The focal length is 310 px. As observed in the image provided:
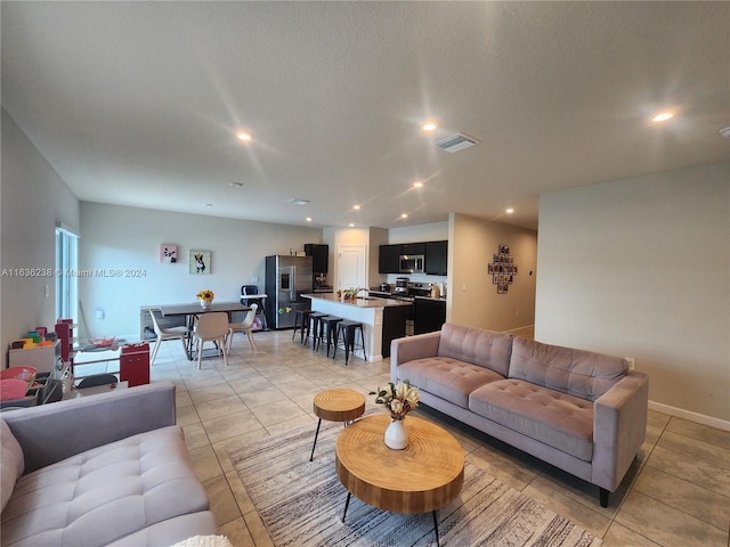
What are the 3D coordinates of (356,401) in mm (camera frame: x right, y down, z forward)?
(-67, 1011, 2426)

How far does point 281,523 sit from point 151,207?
6.35 m

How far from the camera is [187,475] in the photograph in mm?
1503

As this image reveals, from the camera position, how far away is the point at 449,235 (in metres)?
6.00

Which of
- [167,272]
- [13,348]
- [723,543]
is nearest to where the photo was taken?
[723,543]

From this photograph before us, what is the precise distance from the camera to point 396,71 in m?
1.73

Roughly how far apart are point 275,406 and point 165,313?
2.57m

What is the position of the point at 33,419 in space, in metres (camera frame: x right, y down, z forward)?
(-1.79, 0.79, 1.66)

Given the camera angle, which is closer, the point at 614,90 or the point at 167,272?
the point at 614,90

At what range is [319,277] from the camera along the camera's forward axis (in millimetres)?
8422

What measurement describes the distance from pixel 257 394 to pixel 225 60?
3280mm

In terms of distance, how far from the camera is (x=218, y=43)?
154 cm

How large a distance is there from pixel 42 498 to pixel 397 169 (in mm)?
3456

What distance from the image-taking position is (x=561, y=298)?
163 inches

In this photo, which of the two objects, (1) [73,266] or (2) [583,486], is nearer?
(2) [583,486]

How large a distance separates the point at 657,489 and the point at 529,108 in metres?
2.81

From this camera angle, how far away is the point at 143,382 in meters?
3.24

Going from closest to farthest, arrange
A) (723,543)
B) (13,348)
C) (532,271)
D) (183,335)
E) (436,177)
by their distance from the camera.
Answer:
(723,543) < (13,348) < (436,177) < (183,335) < (532,271)

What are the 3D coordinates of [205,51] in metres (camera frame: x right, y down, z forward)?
(-0.82, -1.15, 1.59)

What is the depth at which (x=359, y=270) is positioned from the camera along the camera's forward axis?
26.9 feet

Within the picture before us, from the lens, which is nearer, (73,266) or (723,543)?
(723,543)

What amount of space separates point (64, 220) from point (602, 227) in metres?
7.14

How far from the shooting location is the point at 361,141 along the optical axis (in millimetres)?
2684
